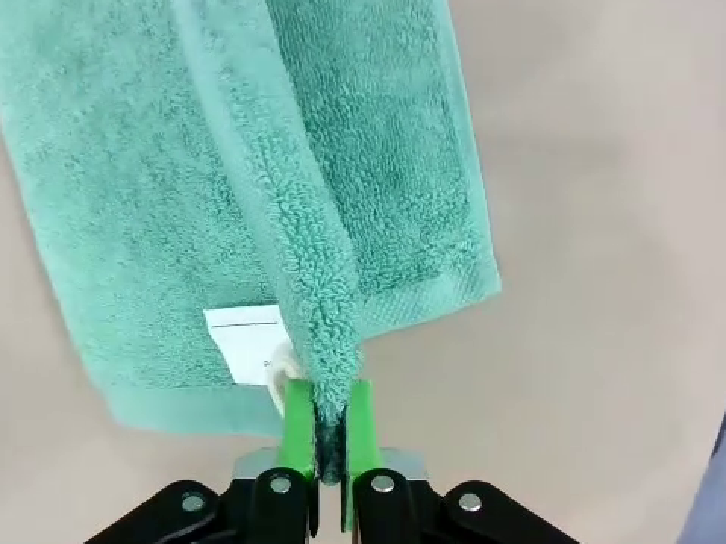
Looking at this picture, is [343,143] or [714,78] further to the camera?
[714,78]

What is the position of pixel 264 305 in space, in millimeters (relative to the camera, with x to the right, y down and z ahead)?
(-37, 13, 205)

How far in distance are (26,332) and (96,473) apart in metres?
0.083

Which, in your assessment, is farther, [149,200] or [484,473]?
[484,473]

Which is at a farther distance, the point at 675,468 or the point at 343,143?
the point at 675,468

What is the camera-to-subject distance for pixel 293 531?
89mm

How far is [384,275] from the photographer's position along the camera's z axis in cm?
23.1

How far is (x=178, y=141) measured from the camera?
18.3 centimetres

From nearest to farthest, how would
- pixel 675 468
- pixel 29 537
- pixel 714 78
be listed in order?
pixel 714 78 < pixel 29 537 < pixel 675 468

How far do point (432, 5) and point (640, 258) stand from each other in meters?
0.159

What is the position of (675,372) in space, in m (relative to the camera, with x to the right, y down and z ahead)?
(0.186, 0.059, 0.287)

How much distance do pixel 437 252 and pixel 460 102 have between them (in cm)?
6.4

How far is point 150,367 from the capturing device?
8.48 inches

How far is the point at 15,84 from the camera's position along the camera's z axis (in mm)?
179

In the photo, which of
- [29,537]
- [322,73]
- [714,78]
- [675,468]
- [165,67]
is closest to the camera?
[165,67]

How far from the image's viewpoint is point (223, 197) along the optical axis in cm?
19.1

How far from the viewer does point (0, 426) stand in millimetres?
227

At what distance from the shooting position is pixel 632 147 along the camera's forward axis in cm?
23.5

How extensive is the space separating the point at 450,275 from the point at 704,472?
0.274 metres

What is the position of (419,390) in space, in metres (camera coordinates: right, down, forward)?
(0.027, 0.056, 0.256)

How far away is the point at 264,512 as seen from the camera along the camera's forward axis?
9.3cm

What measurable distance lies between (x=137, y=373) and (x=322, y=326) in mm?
120

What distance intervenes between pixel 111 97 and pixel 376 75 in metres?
0.100
